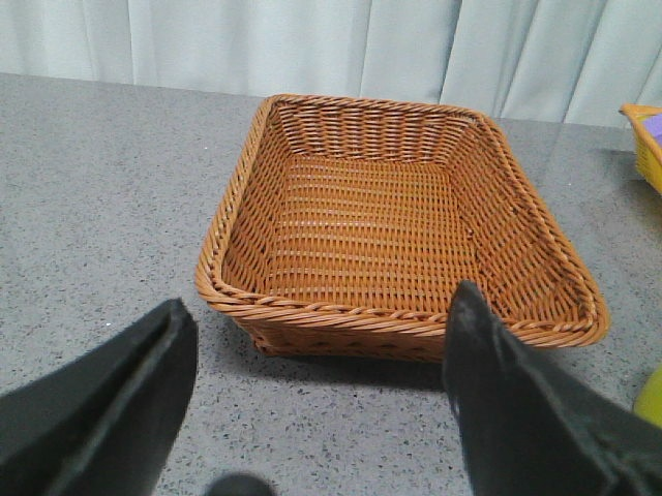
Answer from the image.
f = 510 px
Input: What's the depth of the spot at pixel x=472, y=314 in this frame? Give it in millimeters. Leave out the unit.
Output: 103
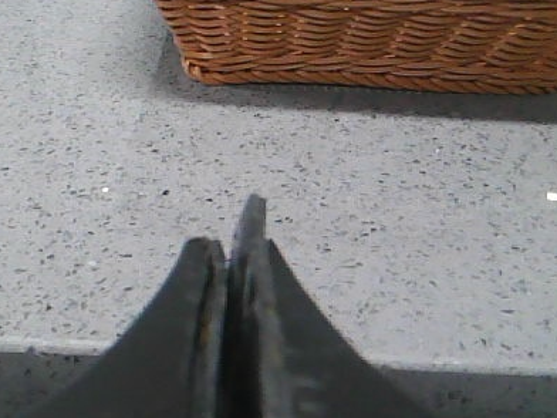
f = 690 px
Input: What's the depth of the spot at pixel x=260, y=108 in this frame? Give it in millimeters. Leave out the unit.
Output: 296
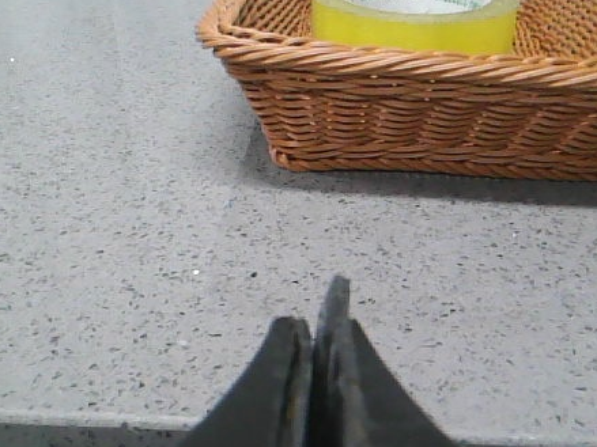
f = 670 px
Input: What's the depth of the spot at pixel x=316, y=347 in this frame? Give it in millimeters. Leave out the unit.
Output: 120
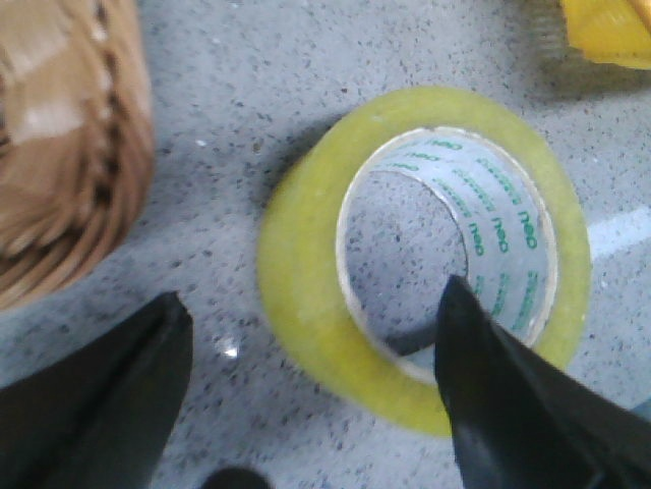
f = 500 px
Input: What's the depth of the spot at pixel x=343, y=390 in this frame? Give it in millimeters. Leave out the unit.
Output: 144
